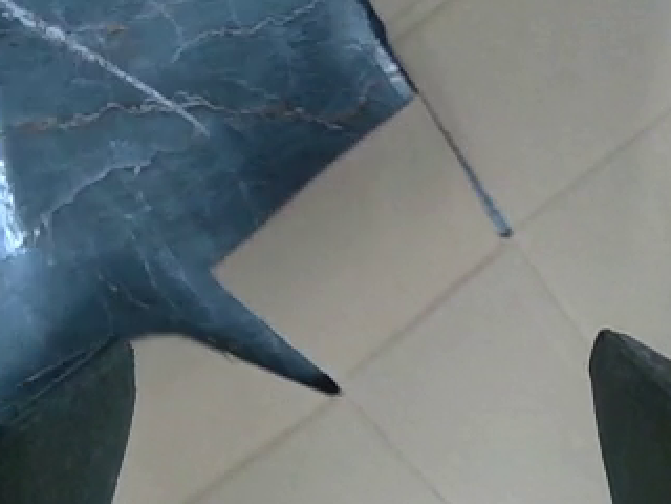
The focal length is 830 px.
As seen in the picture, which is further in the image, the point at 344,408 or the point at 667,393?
the point at 344,408

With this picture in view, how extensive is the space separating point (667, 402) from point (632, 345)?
0.03 meters

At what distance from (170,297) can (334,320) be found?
0.04 meters

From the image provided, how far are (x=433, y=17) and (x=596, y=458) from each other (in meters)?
0.15

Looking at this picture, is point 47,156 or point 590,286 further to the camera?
point 590,286

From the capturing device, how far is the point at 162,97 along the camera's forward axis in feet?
0.57

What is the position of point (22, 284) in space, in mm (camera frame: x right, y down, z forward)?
(-69, 7, 185)

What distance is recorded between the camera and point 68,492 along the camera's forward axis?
0.12 m

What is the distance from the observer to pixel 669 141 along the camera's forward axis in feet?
0.67

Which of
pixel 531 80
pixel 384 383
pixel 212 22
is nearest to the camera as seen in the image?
pixel 212 22

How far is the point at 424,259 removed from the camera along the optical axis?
204 mm

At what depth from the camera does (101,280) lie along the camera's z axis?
0.19m

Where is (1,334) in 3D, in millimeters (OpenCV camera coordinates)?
(-76, 19, 189)

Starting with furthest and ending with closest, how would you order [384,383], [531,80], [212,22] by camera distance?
[384,383] → [531,80] → [212,22]

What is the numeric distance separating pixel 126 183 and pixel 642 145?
0.12 m

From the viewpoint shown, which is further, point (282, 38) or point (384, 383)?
point (384, 383)

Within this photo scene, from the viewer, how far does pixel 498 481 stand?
243mm

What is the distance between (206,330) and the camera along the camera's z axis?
0.20 meters

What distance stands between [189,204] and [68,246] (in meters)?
0.03

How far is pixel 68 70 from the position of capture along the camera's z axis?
16.7cm

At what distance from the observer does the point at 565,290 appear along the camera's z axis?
217mm

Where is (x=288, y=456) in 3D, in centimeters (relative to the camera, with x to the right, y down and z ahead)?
(-1.3, 5.5, 22.2)

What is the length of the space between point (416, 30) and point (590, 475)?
15.1 centimetres
